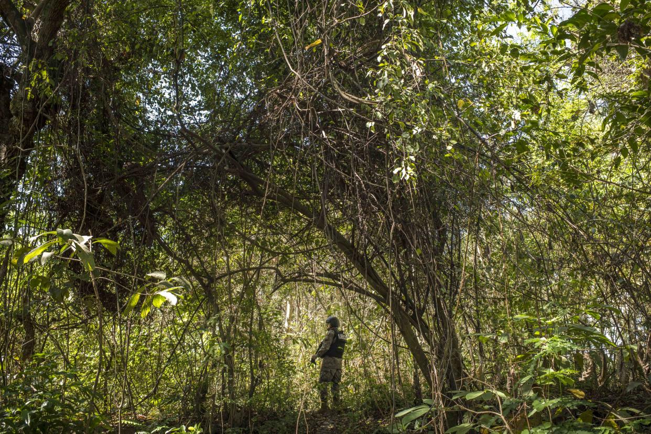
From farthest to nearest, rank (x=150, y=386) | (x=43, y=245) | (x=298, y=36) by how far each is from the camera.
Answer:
(x=150, y=386) > (x=298, y=36) > (x=43, y=245)

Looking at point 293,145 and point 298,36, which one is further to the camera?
point 293,145

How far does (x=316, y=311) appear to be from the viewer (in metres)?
7.63

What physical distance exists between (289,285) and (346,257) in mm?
2074

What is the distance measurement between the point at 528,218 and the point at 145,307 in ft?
9.21

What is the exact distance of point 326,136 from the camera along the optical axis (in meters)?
3.58

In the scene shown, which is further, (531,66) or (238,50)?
(238,50)

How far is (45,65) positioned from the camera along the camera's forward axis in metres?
4.28

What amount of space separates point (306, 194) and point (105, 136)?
1891 millimetres

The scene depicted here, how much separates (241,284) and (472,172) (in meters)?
3.33

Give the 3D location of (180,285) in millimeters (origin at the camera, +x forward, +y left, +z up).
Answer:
(1886, 528, -251)

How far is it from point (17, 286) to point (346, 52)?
292 cm

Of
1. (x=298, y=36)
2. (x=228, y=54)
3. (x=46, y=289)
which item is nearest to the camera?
(x=46, y=289)

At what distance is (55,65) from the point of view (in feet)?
14.9

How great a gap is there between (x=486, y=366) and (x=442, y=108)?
8.02 feet

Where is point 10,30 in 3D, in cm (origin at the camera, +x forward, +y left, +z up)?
(506, 308, 183)

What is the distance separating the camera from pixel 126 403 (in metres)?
6.11

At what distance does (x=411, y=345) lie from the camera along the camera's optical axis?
167 inches

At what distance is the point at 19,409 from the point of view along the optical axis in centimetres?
295

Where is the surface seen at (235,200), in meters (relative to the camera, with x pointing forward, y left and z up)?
(4.98, 0.87, 0.16)

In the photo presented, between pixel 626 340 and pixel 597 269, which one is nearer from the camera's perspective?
pixel 597 269

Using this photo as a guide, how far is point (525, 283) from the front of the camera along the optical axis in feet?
11.2

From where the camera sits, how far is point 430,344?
10.5 ft
